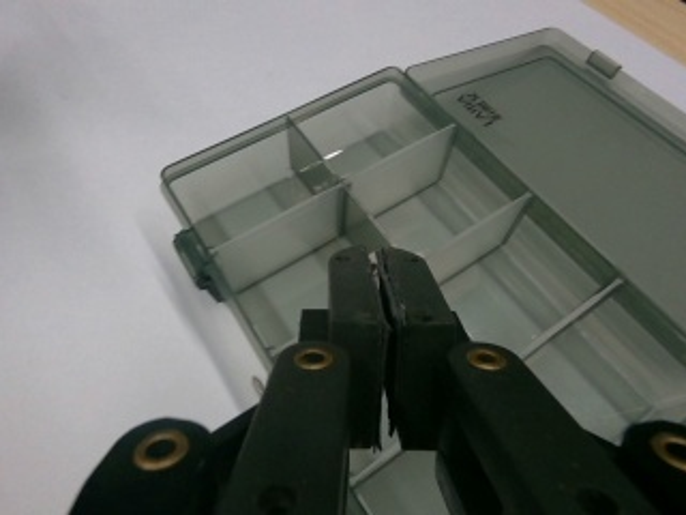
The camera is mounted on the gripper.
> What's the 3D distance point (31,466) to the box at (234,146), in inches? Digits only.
6.1
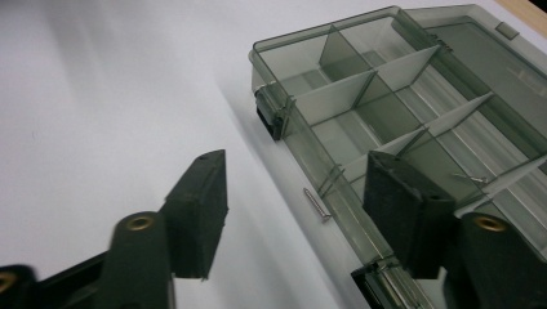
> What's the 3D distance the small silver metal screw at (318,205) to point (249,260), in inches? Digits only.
2.1
